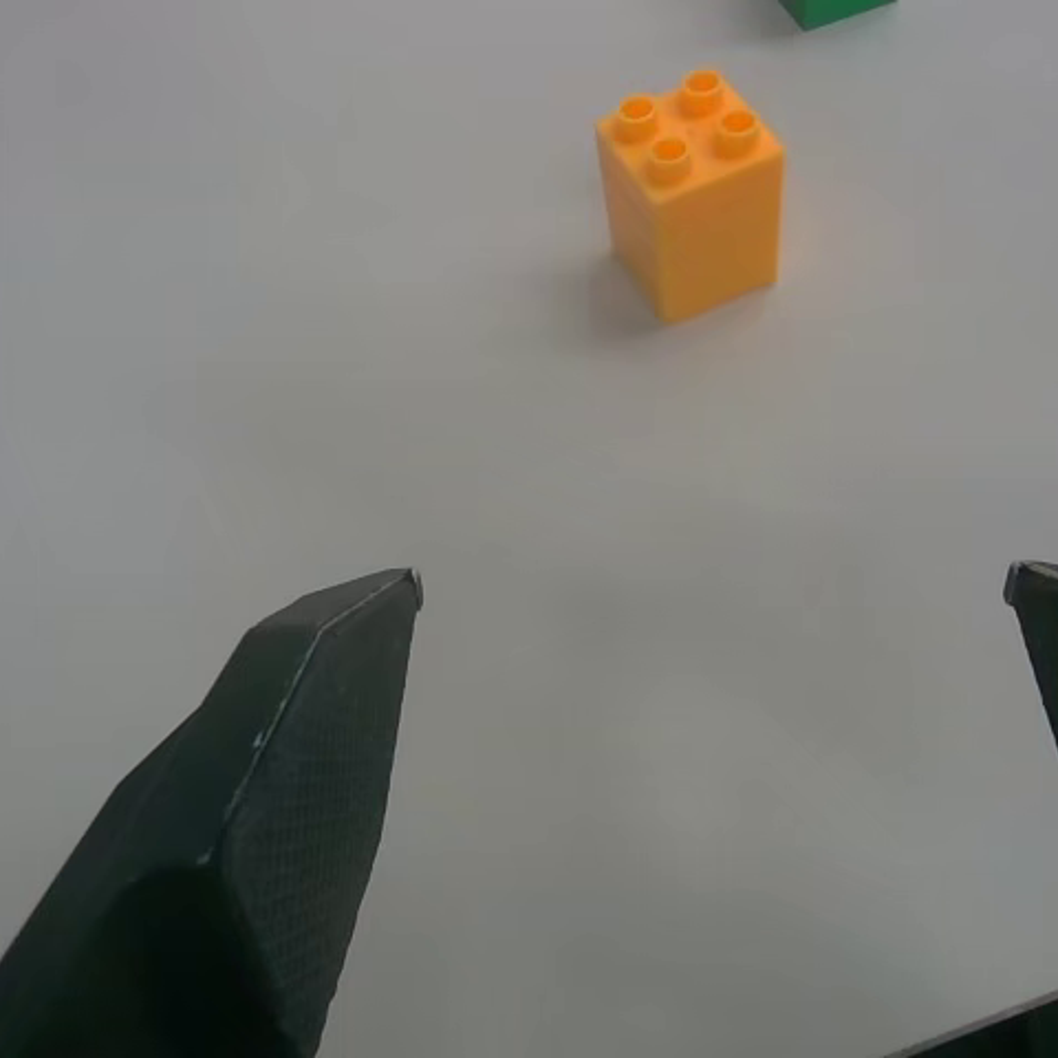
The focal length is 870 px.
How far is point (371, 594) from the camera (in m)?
0.086
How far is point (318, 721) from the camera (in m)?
0.069
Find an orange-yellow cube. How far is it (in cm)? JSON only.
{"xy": [693, 190], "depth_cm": 18.2}
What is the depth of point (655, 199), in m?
0.182
